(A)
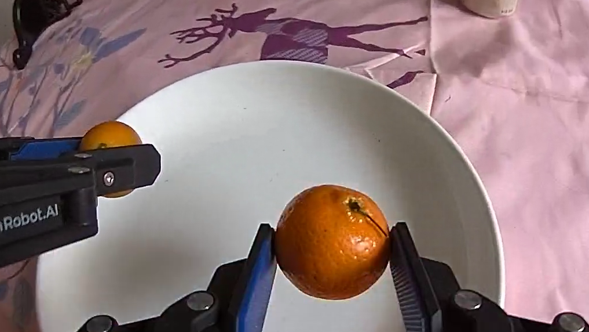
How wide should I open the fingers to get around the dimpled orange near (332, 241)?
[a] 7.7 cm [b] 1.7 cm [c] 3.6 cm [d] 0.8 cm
[c] 3.6 cm

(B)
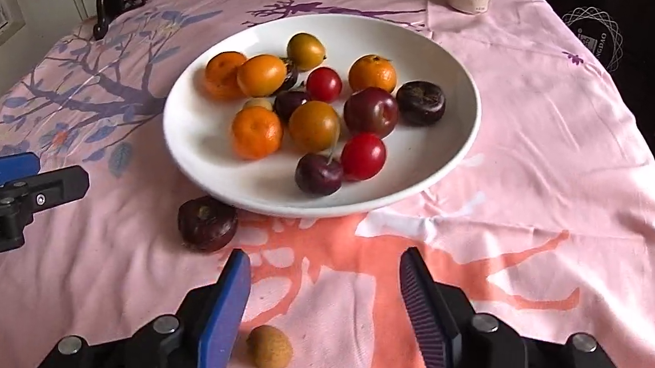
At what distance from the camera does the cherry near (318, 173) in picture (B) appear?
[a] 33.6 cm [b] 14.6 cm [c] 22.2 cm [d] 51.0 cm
[c] 22.2 cm

